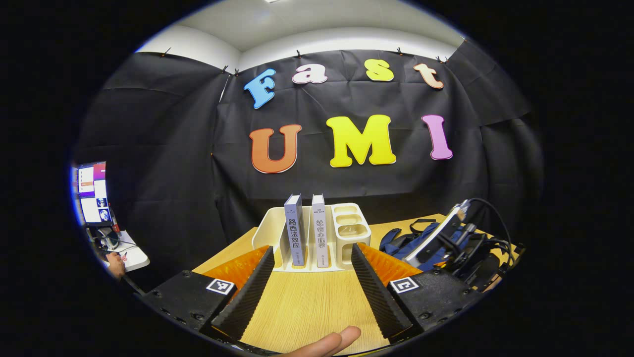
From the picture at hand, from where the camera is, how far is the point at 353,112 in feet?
2.525

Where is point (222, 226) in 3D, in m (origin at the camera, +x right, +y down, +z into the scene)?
(-0.594, 0.332, 0.826)

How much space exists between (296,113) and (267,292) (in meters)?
0.903

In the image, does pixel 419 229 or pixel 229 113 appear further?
pixel 229 113

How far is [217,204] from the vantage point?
0.823 meters

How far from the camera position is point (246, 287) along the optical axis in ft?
0.216

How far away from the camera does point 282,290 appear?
0.281 meters

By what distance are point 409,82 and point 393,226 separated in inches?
39.70

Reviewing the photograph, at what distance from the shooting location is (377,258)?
0.358ft

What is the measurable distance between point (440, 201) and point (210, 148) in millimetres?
1420

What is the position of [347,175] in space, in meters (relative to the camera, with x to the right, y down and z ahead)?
(0.163, -0.028, 0.789)

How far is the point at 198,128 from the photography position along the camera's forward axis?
0.711 meters

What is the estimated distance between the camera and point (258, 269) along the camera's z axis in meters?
0.091

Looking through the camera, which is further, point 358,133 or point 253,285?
point 358,133

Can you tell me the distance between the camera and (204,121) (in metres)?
0.742

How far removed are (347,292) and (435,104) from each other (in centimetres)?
112.4

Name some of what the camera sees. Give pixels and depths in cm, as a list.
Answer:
- bookshelf (268,233): 50.5 cm

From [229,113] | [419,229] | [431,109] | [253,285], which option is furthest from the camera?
[229,113]
